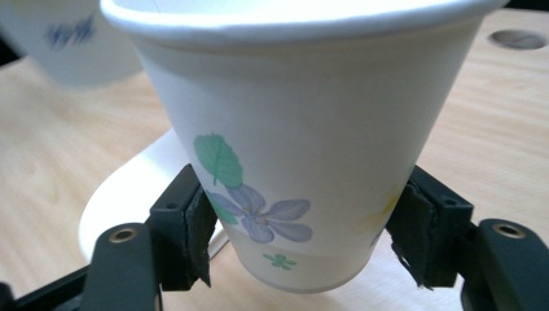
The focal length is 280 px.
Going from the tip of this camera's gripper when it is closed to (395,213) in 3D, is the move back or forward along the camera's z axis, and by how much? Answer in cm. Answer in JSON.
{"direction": "back", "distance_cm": 2.4}

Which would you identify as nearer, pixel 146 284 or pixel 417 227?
pixel 146 284

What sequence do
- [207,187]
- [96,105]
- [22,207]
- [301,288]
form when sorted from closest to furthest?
[207,187] < [301,288] < [22,207] < [96,105]

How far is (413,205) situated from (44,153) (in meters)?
0.291

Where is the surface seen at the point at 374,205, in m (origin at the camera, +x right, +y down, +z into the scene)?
(0.022, 0.011, 0.061)

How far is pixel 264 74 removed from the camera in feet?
0.119

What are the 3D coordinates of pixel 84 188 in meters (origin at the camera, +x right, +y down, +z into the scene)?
(-0.141, 0.025, 0.208)

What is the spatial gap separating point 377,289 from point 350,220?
98mm

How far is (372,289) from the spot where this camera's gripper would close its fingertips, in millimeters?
76

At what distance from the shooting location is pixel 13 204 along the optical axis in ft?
0.675

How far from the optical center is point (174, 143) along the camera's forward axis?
216 mm

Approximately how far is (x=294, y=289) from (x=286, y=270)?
0.014m

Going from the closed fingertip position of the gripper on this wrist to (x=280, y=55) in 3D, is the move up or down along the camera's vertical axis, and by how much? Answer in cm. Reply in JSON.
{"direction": "up", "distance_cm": 1.9}

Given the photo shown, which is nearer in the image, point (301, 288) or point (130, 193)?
point (301, 288)

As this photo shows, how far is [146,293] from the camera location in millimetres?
49

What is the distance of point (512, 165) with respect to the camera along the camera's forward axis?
0.599ft

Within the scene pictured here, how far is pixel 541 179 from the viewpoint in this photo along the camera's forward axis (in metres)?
0.173

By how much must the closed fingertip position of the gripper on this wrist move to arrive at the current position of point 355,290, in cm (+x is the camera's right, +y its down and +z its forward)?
(3.2, 6.1, 2.7)

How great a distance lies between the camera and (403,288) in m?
0.138

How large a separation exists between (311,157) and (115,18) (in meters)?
0.035

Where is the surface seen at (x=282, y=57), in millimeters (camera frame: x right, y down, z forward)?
(1, -12, 34)

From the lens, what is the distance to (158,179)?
192 millimetres

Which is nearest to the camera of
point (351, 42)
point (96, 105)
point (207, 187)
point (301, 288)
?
point (351, 42)

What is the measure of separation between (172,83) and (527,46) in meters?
0.378

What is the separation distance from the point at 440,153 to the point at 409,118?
0.585 ft

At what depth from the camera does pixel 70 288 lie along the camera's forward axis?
6.0 centimetres

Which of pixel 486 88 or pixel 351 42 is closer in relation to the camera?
pixel 351 42
